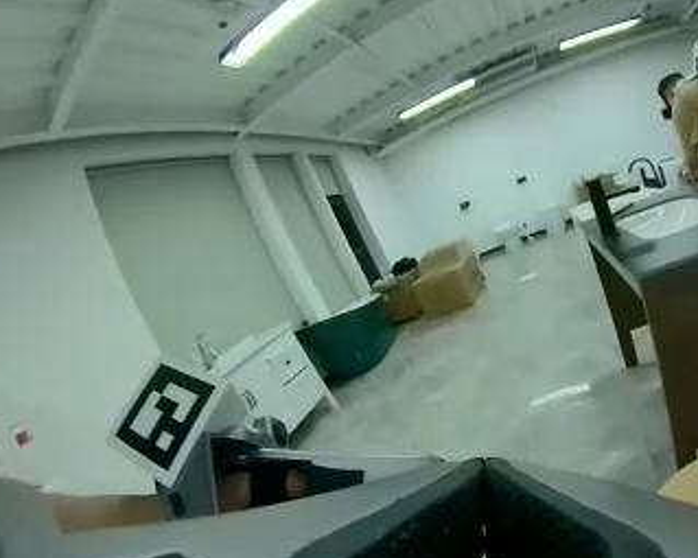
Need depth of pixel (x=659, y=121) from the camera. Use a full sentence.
The distance from the camera to pixel (x=659, y=121) comes out to 308 cm.

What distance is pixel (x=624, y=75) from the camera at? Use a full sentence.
The distance between the lens and pixel (x=624, y=75) is 320 cm.

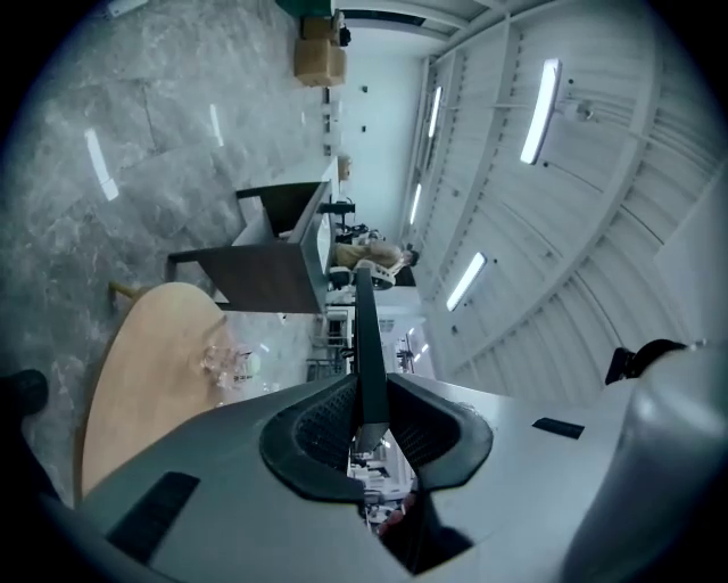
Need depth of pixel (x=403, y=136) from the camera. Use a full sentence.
The distance from the camera to pixel (x=403, y=136) comes out to 351 cm.

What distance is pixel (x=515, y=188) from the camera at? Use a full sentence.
The distance between the lens and pixel (x=515, y=188) is 158 cm.

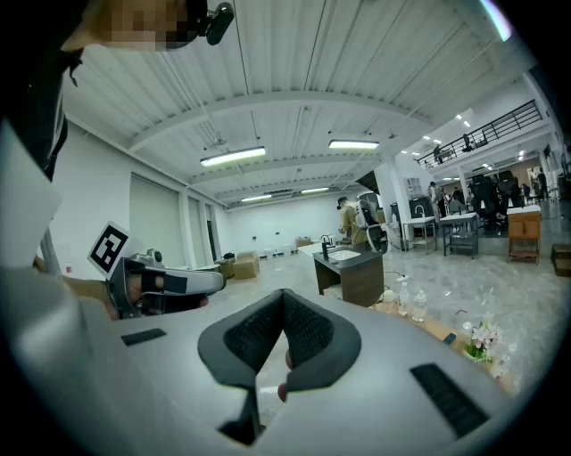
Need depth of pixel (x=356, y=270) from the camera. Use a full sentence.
The distance from the camera to pixel (x=356, y=270) comes out to 105 cm.

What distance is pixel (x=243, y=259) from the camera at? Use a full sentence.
The distance between the lens and pixel (x=243, y=259) is 377 cm.

